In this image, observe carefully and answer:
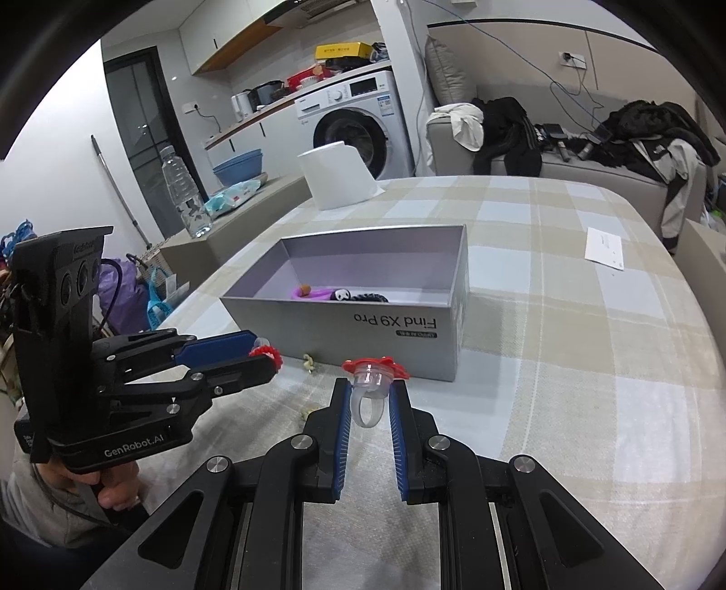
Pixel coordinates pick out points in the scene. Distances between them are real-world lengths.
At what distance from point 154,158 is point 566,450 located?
2.56m

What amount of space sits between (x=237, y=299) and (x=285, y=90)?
1948mm

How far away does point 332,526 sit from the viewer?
0.12 meters

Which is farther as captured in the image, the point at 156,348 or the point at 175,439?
the point at 156,348

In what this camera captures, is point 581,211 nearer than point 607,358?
No

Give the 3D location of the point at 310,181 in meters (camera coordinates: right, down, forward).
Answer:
(-0.116, -0.254, 0.482)

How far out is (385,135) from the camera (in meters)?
1.17

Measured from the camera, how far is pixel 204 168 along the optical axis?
1.83 metres

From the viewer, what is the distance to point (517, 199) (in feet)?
1.20

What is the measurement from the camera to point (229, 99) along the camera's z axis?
1754 mm

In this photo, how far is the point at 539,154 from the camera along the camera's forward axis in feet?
2.77

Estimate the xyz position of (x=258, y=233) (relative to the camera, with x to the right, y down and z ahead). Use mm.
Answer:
(-243, -176, 551)

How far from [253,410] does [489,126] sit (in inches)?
50.91

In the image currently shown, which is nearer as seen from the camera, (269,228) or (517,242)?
(517,242)

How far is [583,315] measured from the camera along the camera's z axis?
0.18m

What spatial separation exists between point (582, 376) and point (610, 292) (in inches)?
4.27

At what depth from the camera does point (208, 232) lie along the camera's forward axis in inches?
19.59
